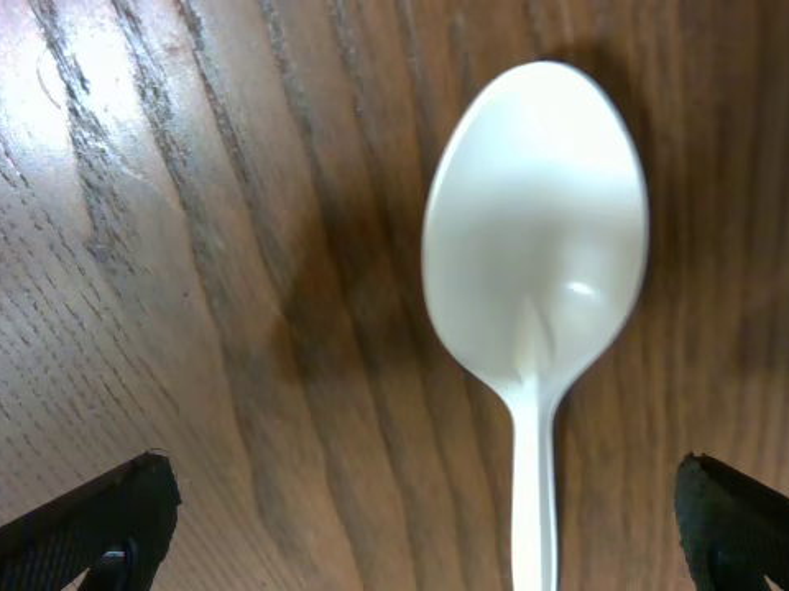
1. From the fingertips, how far forward (along the gripper axis) is the white utensil handle? Answer in a sentence.
For the fingertips to be even with the white utensil handle, the arm must advance 2.7cm.
2. Sideways move to line up with the white utensil handle, please. Answer in a sentence.
Centering the tool tip on the white utensil handle calls for a sideways translation of 3.1cm to the right.
3. Figure out if the end effector must move up or down in its own image frame to point at the white utensil handle. Answer in a sentence.
For pointing at the white utensil handle, the required shift in the wrist image is down.
